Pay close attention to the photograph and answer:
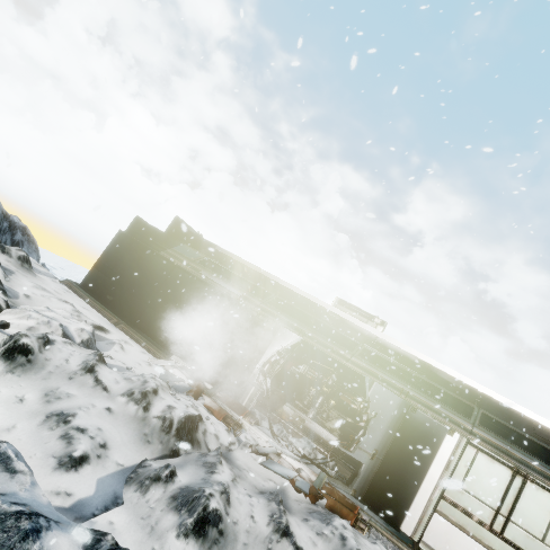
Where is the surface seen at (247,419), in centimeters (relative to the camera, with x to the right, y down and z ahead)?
(-73, 401, 987)

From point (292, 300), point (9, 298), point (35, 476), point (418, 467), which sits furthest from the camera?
point (292, 300)

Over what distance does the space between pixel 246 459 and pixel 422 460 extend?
4.40 metres

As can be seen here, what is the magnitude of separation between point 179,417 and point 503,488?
7451 millimetres

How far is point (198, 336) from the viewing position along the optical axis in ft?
40.0

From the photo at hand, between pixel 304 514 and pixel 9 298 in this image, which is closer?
pixel 304 514

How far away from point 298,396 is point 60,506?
14743 millimetres

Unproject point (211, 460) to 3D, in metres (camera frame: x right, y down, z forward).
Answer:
(-1.19, 3.55, 6.87)

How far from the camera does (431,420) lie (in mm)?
9041

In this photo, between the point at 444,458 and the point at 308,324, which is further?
the point at 308,324

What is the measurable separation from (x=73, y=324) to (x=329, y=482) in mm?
7547

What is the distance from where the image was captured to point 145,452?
6.69m

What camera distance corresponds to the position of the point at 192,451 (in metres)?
7.47

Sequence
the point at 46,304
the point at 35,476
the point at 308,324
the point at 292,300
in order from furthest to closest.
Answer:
the point at 308,324 > the point at 292,300 > the point at 46,304 > the point at 35,476

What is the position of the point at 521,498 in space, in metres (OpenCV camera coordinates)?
(5.55, 5.06, 7.74)

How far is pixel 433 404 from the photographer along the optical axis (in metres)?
9.54

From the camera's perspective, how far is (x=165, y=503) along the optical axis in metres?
5.68

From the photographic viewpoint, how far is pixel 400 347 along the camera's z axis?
41.8 feet

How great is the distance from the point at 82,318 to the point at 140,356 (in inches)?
79.7

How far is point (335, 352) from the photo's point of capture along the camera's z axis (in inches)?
427

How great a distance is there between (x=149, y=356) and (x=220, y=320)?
7.95ft

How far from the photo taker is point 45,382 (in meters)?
7.08

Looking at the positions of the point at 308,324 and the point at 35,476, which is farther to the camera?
the point at 308,324
